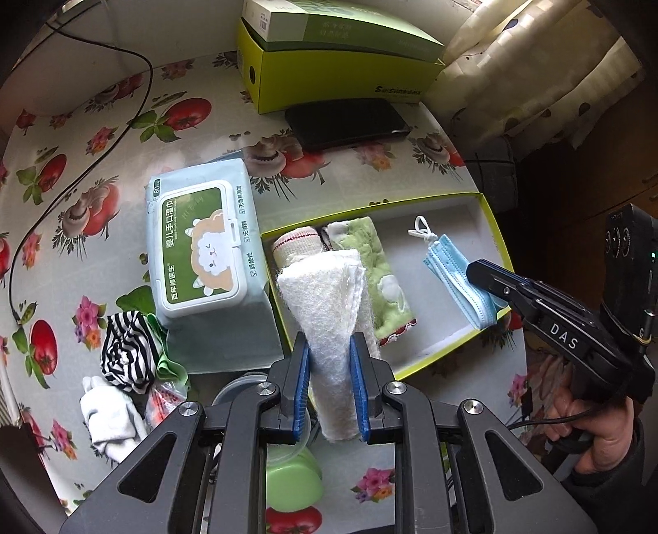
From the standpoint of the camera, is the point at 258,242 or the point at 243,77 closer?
the point at 258,242

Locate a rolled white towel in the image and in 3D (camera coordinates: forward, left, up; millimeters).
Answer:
(329,304), at (107, -1, -12)

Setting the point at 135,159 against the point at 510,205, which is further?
the point at 510,205

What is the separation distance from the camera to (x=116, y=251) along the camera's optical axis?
0.194 meters

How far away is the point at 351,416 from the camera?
0.116m

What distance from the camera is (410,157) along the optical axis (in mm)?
302

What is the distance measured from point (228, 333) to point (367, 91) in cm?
35.0

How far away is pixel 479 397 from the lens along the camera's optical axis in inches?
10.00

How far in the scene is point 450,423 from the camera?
0.062 metres

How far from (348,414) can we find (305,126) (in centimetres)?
29.4

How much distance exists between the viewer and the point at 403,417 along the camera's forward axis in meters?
0.065

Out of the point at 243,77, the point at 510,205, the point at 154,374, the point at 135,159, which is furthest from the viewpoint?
the point at 510,205

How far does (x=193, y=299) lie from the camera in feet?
0.481

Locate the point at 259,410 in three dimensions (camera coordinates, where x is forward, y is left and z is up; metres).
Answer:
(0.069, 0.021, -0.042)

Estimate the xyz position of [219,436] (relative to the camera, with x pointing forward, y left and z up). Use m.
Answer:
(0.063, 0.034, -0.050)

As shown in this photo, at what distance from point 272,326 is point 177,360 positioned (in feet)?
0.272

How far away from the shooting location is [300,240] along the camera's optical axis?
0.199 metres

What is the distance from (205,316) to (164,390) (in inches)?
3.02

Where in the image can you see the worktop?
[124,135]
